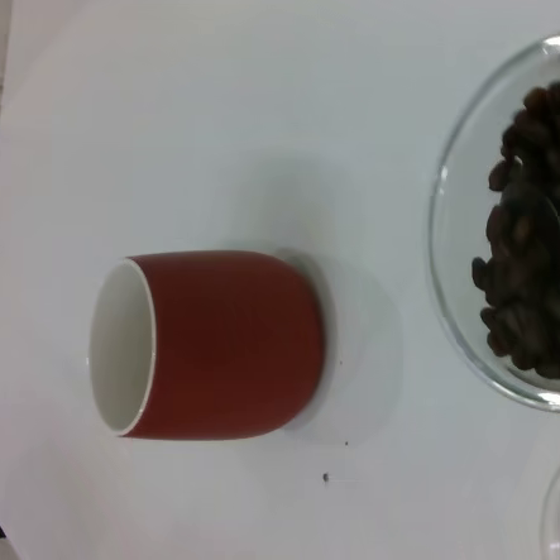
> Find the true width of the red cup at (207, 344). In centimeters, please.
11.1 centimeters
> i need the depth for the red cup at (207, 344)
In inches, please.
I'd say 12.9 inches.
